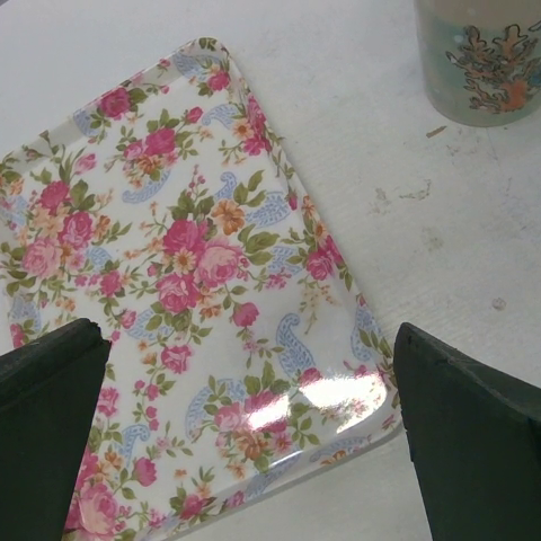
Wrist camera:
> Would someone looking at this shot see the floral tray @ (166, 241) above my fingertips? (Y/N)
Y.
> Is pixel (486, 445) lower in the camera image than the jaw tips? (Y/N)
Y.
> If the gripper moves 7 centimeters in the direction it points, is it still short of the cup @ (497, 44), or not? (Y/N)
Y.
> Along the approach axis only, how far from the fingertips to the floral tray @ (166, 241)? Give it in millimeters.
Roughly 140 millimeters ahead of the tips.
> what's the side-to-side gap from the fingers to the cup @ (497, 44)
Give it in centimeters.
Roughly 11.0 centimeters right.
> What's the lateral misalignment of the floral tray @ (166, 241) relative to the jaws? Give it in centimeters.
5.9 centimeters left or so.
